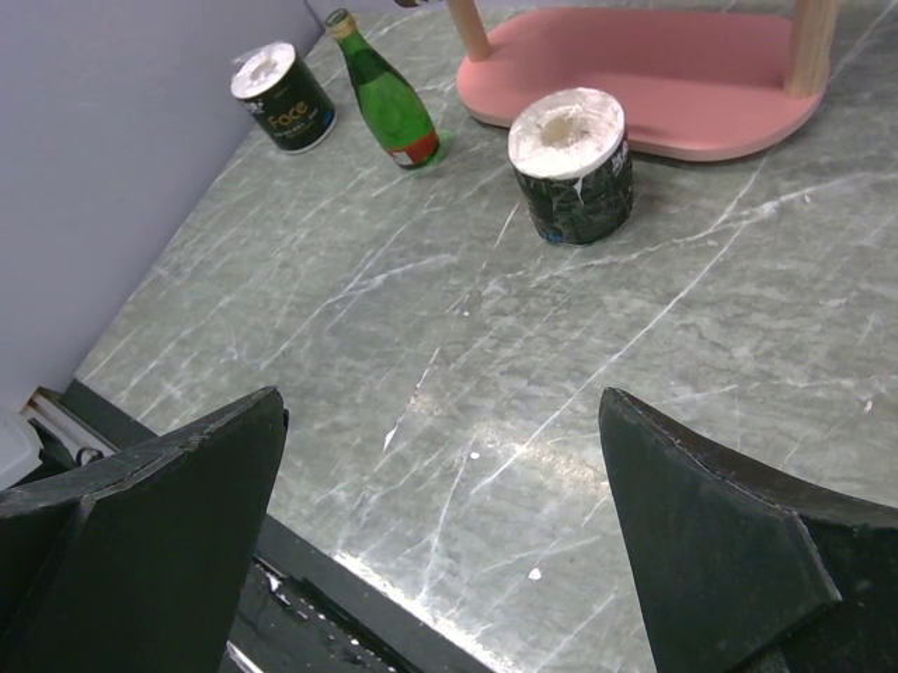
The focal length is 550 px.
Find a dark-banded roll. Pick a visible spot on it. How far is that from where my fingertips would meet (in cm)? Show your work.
Where the fingertips would meet: pixel (440, 402), depth ≈ 14.9 cm
Dark-banded roll: pixel (568, 150), depth ≈ 45.0 cm
Forward = object depth − fingertip depth = 45.0 − 14.9 = 30.1 cm
Right of the fingertips ≈ 9.4 cm
Down from the fingertips ≈ -16.8 cm
Distance = √(forward² + right² + down²) = √(30.1² + 9.4² + (-16.8)²) = 35.7 cm
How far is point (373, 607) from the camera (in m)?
0.448
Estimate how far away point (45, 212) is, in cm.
69.3
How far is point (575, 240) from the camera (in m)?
0.520
